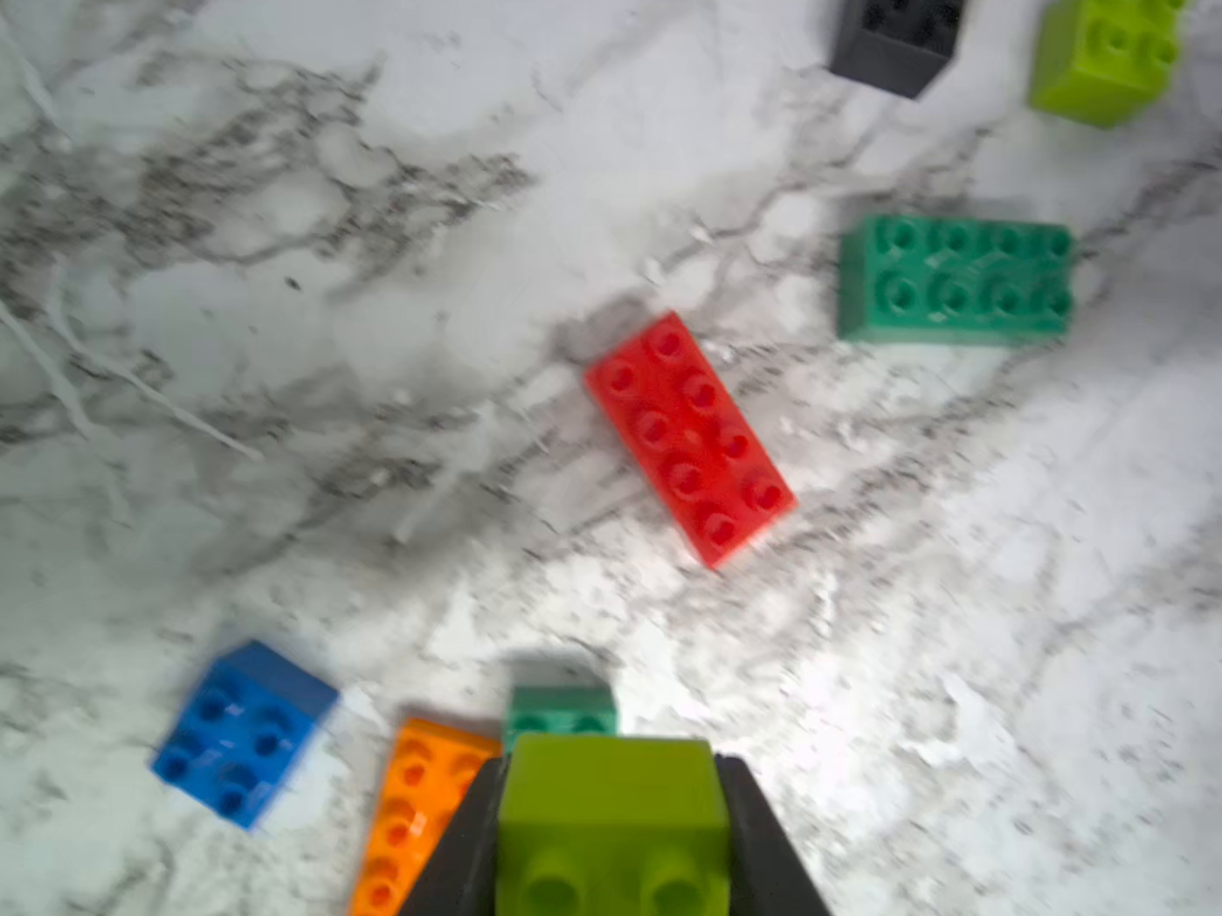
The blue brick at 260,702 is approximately 2.9 centimetres in width.
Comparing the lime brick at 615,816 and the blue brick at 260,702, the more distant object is the blue brick.
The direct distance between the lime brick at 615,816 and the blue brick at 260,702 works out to 12.0 centimetres.
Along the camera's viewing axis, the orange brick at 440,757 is 16.1 centimetres out.
